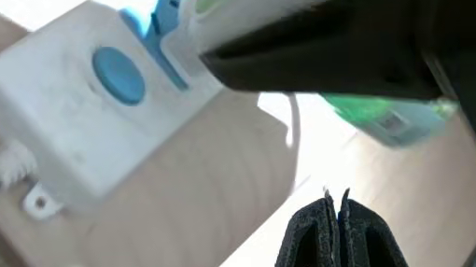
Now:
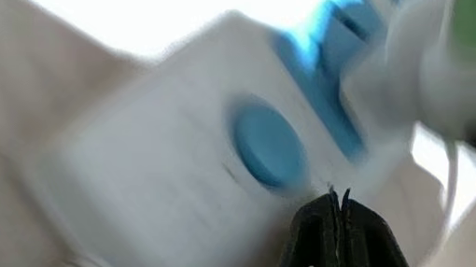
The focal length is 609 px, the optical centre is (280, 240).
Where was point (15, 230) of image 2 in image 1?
out of view
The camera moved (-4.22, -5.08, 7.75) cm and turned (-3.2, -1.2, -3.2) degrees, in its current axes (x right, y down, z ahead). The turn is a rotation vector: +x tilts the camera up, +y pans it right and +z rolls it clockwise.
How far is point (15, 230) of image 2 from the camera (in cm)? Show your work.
Same point in image 1: out of view, so can't triangulate
Estimated depth ≈ 12.6 cm
